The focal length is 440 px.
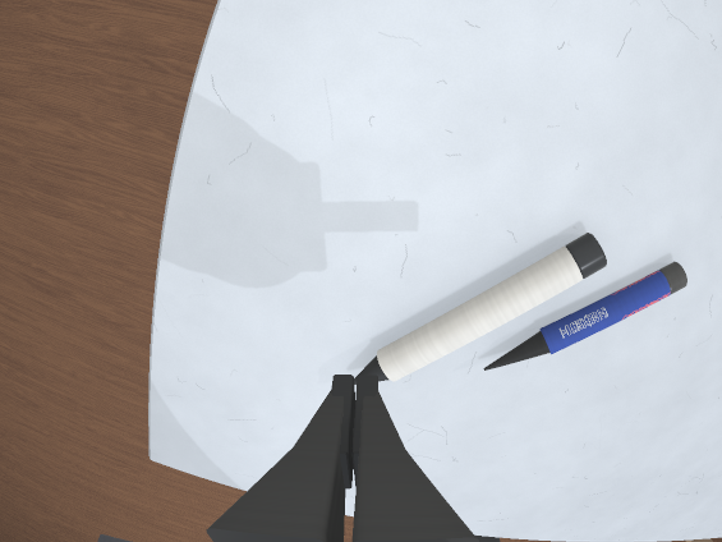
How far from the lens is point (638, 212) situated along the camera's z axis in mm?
179

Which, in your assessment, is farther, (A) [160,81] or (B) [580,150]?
(A) [160,81]

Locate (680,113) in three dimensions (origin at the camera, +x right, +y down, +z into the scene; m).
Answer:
(0.142, -0.075, 0.154)

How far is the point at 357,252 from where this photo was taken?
0.20 meters

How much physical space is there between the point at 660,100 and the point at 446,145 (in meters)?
0.10

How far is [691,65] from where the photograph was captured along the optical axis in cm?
14.3

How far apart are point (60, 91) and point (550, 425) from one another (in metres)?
1.06

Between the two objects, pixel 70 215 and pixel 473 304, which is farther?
pixel 70 215

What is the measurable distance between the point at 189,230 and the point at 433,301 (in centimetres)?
11.9

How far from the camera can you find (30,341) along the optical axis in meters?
1.10

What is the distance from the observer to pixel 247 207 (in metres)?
0.19

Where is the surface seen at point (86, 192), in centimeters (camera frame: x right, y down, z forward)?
(-63.8, -18.8, 87.9)

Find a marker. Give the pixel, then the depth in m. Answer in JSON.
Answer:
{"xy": [488, 309], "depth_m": 0.189}

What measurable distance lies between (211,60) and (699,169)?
225 mm

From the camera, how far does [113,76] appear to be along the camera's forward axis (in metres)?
0.76

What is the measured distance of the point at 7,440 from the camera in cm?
138.9

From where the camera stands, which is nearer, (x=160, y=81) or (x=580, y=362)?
(x=580, y=362)

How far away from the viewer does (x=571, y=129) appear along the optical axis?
0.16 meters
